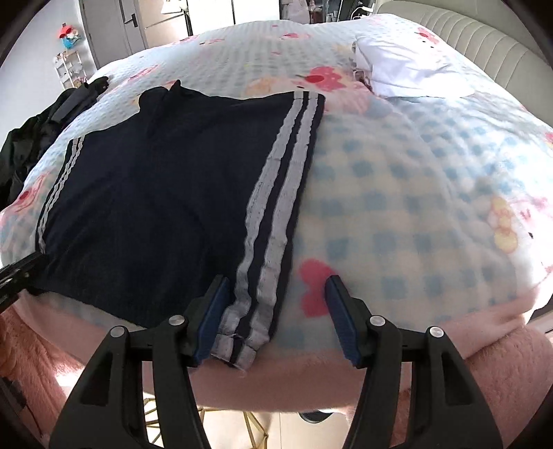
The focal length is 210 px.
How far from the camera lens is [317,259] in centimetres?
12.5

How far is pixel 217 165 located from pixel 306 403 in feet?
0.597

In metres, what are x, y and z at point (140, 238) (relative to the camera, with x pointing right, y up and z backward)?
(-0.104, -0.010, -0.140)

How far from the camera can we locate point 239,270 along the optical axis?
12.4cm

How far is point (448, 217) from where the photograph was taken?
123 millimetres

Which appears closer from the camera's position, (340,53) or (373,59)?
(373,59)

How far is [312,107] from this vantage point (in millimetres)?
207

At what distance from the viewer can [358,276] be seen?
11.8cm

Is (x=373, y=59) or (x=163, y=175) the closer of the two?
(x=163, y=175)

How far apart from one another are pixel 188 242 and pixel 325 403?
13.3 cm

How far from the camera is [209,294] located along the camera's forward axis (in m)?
0.096

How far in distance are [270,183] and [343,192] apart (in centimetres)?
5.4

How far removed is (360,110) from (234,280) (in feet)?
0.781

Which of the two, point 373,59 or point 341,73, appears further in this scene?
point 341,73

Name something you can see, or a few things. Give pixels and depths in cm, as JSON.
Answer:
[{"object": "checked blanket", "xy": [414, 207], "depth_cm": 13.3}]

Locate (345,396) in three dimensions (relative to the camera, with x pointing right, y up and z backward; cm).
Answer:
(3.9, -9.5, -8.5)

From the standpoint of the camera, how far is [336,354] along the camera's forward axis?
0.099 meters

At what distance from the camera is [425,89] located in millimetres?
221
